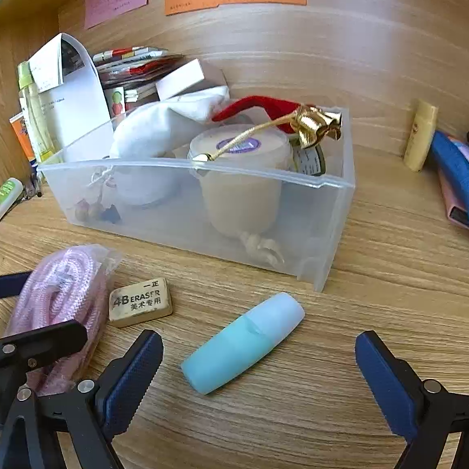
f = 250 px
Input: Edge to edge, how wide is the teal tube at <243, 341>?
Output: Roughly 24 millimetres.
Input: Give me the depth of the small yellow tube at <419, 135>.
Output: Around 240 millimetres.
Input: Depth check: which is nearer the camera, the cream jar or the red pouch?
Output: The cream jar, I think.
